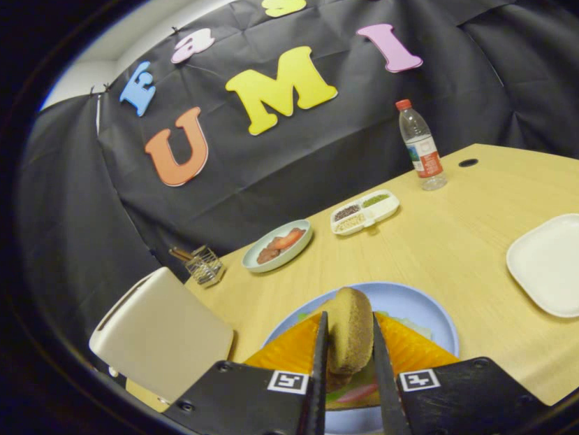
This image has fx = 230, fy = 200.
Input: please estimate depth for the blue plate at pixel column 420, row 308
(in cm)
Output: 16.6cm.
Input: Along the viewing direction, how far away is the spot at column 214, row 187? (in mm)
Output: 853mm.
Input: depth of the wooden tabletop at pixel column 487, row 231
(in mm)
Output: 221mm.
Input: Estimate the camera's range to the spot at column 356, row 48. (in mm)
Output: 580mm.
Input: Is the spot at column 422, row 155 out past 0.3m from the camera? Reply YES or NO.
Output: YES.
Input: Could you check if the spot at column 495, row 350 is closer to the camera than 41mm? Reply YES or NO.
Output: NO.
